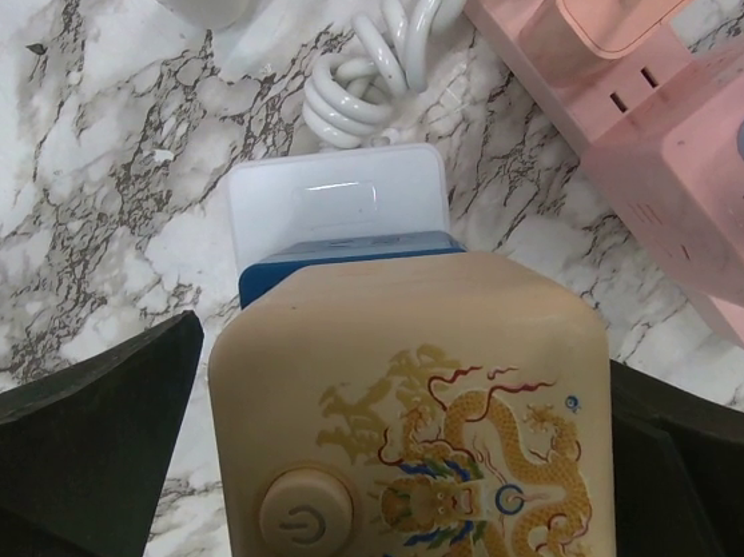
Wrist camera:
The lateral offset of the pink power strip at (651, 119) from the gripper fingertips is 9 centimetres to the right.
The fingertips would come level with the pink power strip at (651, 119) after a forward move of 5 centimetres.
